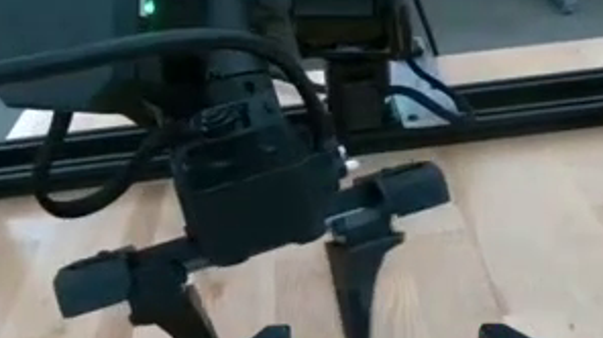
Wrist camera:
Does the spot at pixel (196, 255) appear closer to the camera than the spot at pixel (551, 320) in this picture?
yes
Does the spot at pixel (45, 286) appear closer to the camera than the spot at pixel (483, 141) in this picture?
yes
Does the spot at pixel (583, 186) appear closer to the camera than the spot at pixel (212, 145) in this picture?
no
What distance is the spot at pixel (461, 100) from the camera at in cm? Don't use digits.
fifty-six centimetres
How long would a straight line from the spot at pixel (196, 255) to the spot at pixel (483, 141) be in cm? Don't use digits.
thirty-four centimetres
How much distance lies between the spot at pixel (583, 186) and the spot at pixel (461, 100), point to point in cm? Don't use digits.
thirteen centimetres
